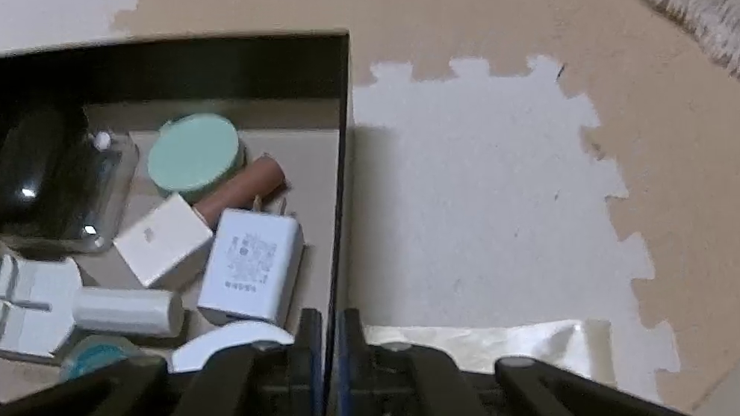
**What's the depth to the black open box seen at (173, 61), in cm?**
Close to 25.7 cm.

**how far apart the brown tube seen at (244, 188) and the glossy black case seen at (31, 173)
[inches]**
approx 4.0 in

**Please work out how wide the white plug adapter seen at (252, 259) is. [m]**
roughly 0.038 m

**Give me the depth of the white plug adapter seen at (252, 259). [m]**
Its depth is about 0.226 m.

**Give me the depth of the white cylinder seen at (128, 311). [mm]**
212 mm.

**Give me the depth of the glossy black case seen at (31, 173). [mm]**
That's 233 mm.

